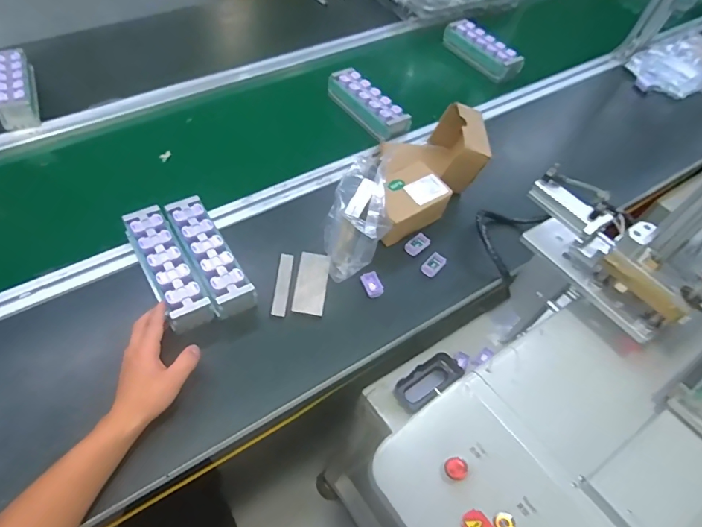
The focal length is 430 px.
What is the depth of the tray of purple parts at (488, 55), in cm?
100.1
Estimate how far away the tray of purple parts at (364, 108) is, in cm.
86.5
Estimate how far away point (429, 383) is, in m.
0.661
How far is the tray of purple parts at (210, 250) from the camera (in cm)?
62.3
